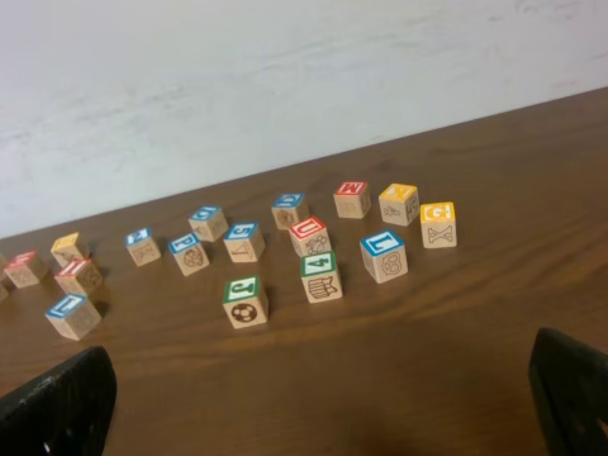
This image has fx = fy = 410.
What's the camera's distance to the spot at (512, 221)? Roughly is fine.
Answer: 382 mm.
Which sits in front relative to the camera, the spot at (209, 39) or the spot at (101, 215)?
Answer: The spot at (209, 39).
Checking: how far is the spot at (71, 316) from my camera right now? Roughly is fine.
Answer: 382 mm.
